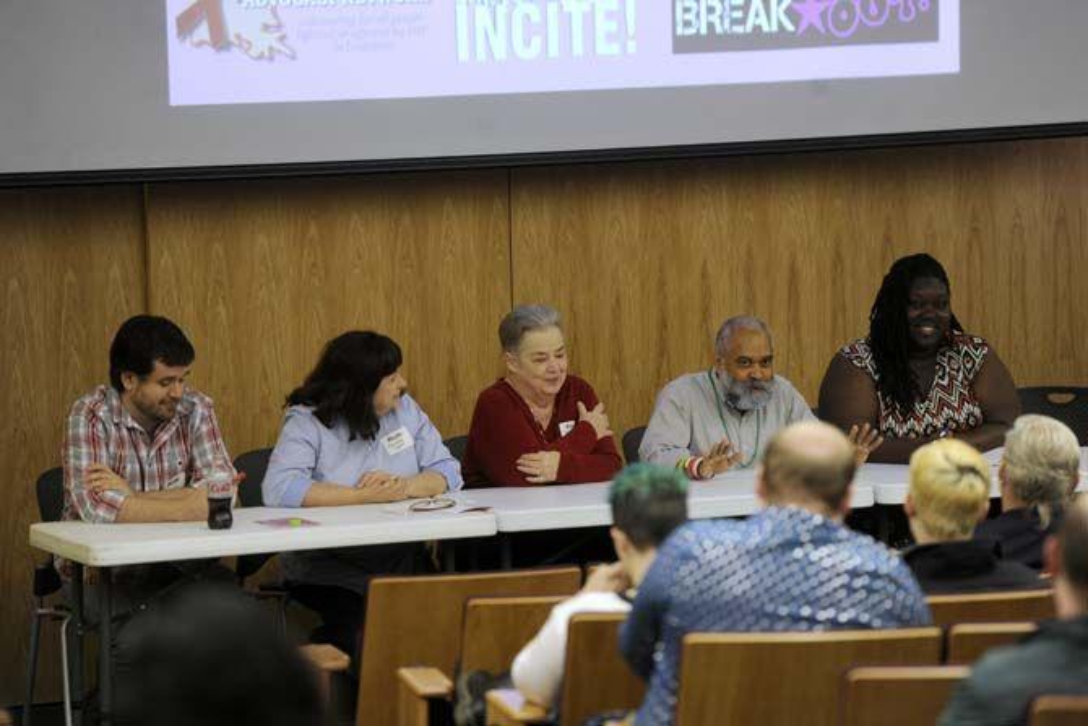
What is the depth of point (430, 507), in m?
8.59
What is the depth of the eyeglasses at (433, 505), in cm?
859.4
